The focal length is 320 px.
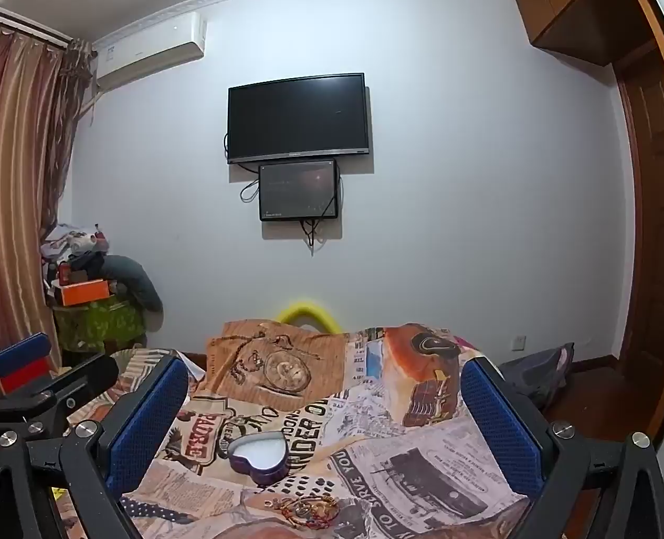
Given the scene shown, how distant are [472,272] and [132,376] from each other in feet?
5.451

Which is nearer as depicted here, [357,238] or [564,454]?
[564,454]

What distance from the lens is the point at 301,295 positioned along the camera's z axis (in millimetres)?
1704

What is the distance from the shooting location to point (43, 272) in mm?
1367

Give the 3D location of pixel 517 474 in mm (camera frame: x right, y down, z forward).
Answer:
(55, 60, 69)

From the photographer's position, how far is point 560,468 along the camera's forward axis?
0.054 meters

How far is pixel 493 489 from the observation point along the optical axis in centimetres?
31.9

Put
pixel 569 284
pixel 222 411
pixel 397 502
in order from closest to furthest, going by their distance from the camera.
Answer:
pixel 397 502, pixel 222 411, pixel 569 284

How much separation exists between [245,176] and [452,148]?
1.099 m

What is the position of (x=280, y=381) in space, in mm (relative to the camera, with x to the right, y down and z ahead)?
(-133, 290, 796)

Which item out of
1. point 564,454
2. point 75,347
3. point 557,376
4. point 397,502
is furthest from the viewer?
point 75,347

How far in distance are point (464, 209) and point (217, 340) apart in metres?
1.323

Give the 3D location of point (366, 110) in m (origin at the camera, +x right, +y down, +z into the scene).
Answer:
(0.174, -0.787, 1.468)

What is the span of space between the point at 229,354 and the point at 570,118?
6.977ft

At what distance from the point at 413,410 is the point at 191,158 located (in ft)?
5.587

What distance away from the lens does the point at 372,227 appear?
1.616 metres

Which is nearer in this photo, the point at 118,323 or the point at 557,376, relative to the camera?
the point at 557,376

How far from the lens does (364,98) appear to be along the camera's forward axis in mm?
1456

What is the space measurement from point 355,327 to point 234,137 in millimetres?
1192

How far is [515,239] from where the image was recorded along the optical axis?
1544 millimetres

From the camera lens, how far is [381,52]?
146.9cm

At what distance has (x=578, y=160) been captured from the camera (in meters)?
1.425

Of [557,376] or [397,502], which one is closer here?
[397,502]
